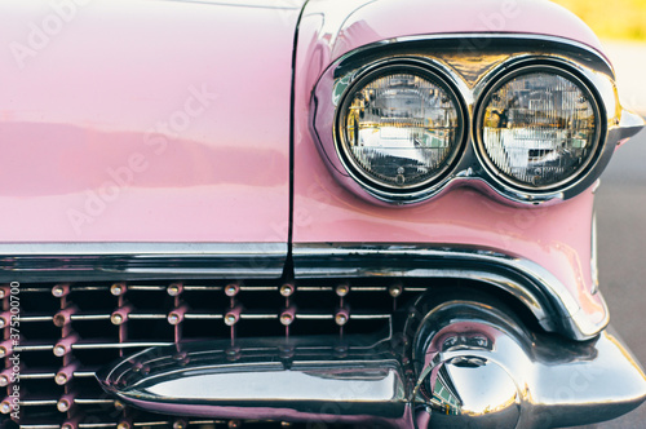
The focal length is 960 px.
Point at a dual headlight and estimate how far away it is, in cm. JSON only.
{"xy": [436, 129], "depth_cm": 108.4}
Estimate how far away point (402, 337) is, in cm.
116.1
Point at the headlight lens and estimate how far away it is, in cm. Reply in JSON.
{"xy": [399, 128], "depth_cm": 108.0}
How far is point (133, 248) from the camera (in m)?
1.112
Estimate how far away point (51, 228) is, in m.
1.104
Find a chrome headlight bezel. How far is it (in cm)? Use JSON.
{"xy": [472, 98], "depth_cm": 107.4}
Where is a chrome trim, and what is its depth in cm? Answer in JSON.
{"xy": [455, 266], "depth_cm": 114.7}
